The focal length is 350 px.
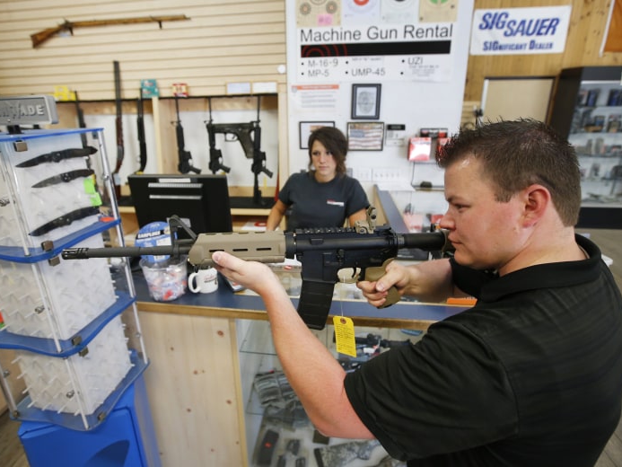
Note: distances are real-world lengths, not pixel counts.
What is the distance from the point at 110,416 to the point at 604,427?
1392 mm

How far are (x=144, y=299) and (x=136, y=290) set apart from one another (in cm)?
9

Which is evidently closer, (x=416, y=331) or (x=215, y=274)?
(x=215, y=274)

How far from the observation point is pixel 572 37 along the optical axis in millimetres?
4523

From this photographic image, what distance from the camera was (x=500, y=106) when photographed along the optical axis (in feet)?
16.1

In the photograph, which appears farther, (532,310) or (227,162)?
(227,162)

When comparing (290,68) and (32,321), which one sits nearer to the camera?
(32,321)

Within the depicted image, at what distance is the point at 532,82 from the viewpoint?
479 centimetres

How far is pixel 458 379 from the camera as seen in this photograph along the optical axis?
1.92 feet

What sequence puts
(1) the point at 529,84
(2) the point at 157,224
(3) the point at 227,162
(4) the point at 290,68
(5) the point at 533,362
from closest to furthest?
(5) the point at 533,362 → (2) the point at 157,224 → (4) the point at 290,68 → (3) the point at 227,162 → (1) the point at 529,84

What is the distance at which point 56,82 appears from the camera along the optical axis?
11.6ft

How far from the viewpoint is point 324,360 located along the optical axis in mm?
747

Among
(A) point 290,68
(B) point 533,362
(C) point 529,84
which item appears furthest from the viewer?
(C) point 529,84

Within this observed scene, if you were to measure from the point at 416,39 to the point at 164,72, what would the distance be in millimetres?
2347

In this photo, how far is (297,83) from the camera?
10.4ft

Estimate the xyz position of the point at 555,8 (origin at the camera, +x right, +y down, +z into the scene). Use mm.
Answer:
(3082, -2838, 4411)

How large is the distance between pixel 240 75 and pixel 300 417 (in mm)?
2894

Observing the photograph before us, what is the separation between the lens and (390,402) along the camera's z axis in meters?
0.63

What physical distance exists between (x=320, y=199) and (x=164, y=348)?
1377mm

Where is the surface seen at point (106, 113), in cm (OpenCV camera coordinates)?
(-221, -129, 373)

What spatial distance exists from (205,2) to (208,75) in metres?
0.60

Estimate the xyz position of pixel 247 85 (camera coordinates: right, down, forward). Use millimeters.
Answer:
(-592, -1371, 3219)

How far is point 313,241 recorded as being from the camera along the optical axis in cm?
102
